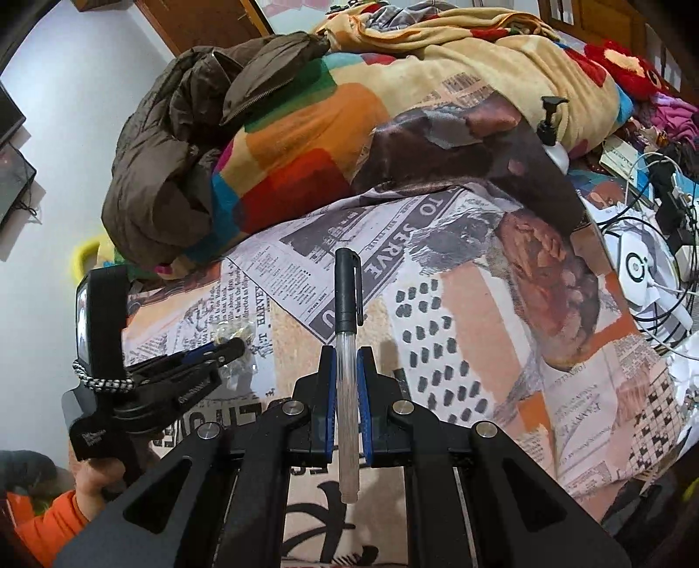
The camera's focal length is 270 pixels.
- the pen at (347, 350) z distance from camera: 128 mm.
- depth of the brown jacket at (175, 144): 269 mm.
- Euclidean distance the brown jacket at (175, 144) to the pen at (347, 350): 343 mm.
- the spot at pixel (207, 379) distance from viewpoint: 150 mm.
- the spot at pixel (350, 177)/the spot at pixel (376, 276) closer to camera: The spot at pixel (376, 276).
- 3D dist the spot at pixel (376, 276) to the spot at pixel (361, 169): 160 mm.
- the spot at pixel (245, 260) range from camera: 306 mm.
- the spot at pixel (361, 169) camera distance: 314 mm.
